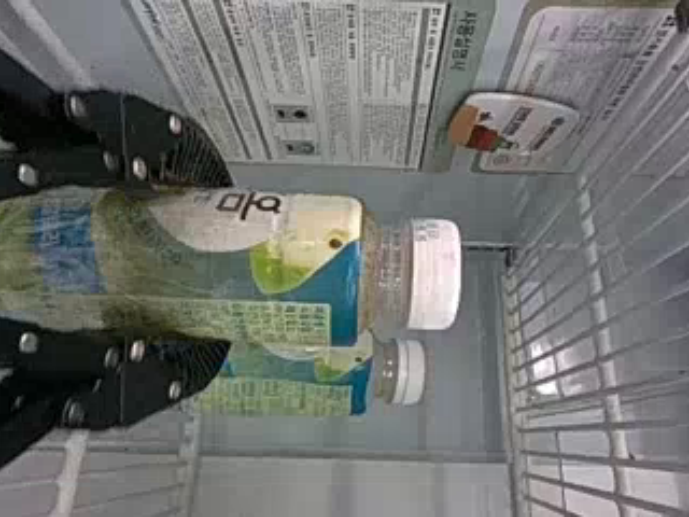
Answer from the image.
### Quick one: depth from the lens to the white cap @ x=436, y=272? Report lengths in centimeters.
15 centimeters

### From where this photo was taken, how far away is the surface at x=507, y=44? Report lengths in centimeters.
22 centimeters

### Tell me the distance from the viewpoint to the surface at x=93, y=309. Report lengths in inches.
6 inches

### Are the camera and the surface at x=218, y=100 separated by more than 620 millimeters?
no

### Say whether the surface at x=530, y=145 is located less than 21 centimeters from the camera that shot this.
no

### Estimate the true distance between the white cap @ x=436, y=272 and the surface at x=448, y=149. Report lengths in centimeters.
17 centimeters

